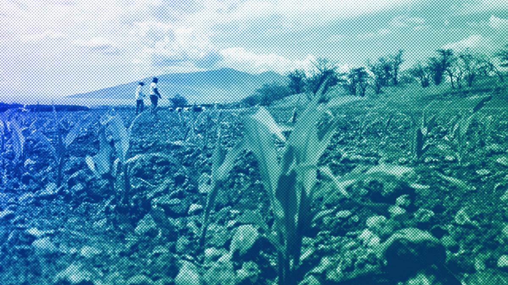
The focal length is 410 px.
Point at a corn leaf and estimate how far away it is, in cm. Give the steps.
Position in the image: (263, 148)
Edge pixels: (255, 115), (272, 194)
Size in pixels = √((272 − 255)² + (194 − 115)²) = 81 px
Physical size ≈ 12.8 cm
Depth = focal length × physical size / size in pixels = 410 × 12.8 / 81 = 64.8 cm
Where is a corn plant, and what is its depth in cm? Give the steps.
Position in the image: (216, 178)
Edge pixels: (200, 244), (219, 128)
Size in pixels = √((219 − 200)² + (244 − 128)²) = 118 px
Physical size ≈ 22.3 cm
Depth = focal length × physical size / size in pixels = 410 × 22.3 / 118 = 77.5 cm
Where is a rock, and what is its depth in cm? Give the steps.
Position in the image: (172, 206)
Edge pixels: (152, 200), (187, 210)
Size in pixels = √((187 − 152)² + (210 − 200)²) = 36 px
Physical size ≈ 9.1 cm
Depth = focal length × physical size / size in pixels = 410 × 9.1 / 36 = 103.6 cm
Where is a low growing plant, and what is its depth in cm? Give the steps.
Position in the image: (290, 175)
Edge pixels: (285, 283), (323, 84)
Size in pixels = √((323 − 285)² + (283 − 84)²) = 203 px
Physical size ≈ 32.1 cm
Depth = focal length × physical size / size in pixels = 410 × 32.1 / 203 = 64.8 cm
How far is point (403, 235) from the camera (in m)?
0.69
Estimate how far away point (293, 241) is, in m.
0.65
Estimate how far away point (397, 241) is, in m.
0.70
